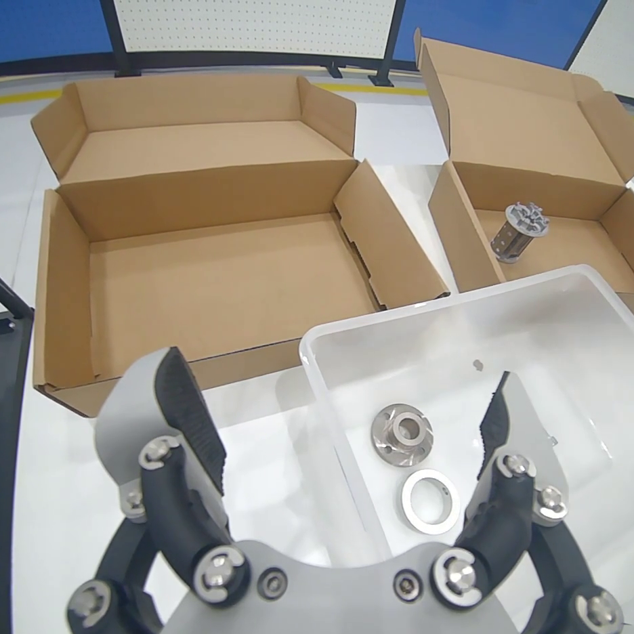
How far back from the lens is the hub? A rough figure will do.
29 cm

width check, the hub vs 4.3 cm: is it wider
Yes

